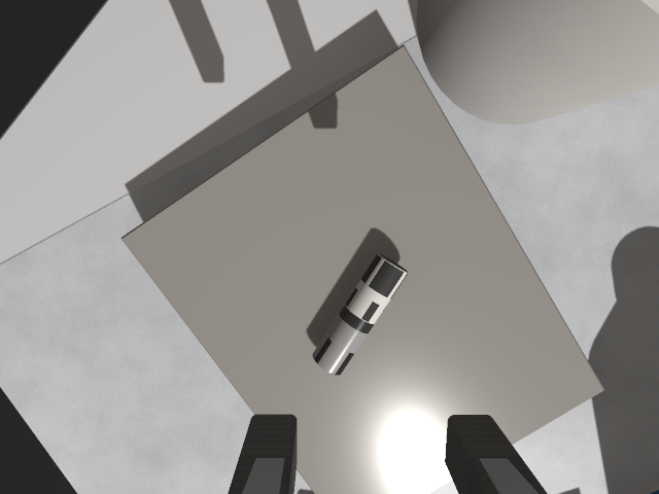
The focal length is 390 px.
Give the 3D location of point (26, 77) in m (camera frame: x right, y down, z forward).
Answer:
(-0.750, -0.419, 0.959)

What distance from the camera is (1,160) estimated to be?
176 mm

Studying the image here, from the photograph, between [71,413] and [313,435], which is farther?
[71,413]

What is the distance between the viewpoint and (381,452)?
0.174m

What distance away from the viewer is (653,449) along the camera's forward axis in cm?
20.6

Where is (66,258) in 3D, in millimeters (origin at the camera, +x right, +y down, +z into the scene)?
(-124, 6, 183)

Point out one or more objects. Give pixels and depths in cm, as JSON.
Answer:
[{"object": "battery", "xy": [358, 314], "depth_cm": 14.9}, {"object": "box", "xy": [311, 249], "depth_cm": 15.9}]

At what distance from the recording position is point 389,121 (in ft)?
0.498

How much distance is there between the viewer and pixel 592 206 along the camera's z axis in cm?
18.5

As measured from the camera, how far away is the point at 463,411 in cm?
17.2

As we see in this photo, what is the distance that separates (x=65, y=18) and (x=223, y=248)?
3.709 ft

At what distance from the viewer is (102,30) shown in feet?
0.552

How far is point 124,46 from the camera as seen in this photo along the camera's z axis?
16.9 cm

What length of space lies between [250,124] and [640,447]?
0.852 feet

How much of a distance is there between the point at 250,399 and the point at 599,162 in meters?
0.193

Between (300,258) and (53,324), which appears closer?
(300,258)

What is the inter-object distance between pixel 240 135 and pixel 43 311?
0.127m
